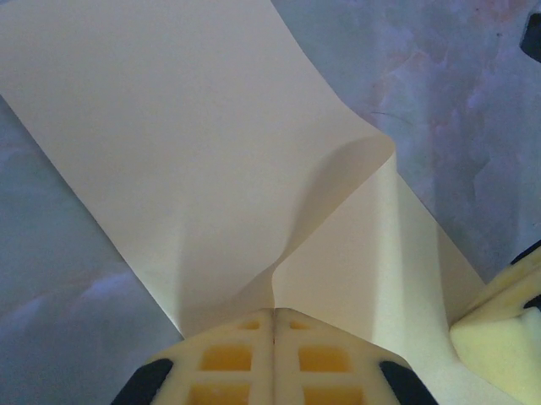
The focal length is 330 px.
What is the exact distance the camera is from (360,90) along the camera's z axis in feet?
0.457

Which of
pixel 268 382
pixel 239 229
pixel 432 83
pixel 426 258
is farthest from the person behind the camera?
pixel 432 83

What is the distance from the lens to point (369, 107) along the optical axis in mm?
138

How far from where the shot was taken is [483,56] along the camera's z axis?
7.06 inches

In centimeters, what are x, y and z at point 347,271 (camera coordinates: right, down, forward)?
(2.6, 2.3, 11.2)

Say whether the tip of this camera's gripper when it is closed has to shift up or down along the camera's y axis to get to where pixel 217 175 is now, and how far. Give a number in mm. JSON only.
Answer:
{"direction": "up", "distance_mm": 38}

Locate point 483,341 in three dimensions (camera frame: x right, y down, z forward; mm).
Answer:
(66, 43, 101)

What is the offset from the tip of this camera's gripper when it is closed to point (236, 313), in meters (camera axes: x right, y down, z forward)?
(-0.011, 0.002, 0.001)

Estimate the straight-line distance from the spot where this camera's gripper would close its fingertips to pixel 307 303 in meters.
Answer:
0.013

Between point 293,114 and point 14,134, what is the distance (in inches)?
3.40

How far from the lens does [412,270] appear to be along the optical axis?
0.398 ft

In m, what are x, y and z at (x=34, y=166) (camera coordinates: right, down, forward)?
(-0.064, -0.010, 0.089)

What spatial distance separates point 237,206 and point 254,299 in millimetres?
29

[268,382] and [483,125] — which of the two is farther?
[483,125]

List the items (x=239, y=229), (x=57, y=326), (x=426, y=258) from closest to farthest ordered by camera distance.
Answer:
(x=57, y=326) < (x=239, y=229) < (x=426, y=258)

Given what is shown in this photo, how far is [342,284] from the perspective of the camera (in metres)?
0.110

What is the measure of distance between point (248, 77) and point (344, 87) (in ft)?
0.136

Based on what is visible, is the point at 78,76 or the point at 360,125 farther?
the point at 360,125

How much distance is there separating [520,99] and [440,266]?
12.0 centimetres

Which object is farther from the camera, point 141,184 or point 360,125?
point 360,125

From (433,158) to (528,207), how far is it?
58 mm

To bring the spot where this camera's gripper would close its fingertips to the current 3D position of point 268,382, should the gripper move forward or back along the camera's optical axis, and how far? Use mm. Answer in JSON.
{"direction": "back", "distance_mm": 37}

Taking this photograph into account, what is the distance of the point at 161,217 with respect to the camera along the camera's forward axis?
0.316 feet

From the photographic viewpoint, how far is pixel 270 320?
82 mm

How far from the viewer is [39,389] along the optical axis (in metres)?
0.076

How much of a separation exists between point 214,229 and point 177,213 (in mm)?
12

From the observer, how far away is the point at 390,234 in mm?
123
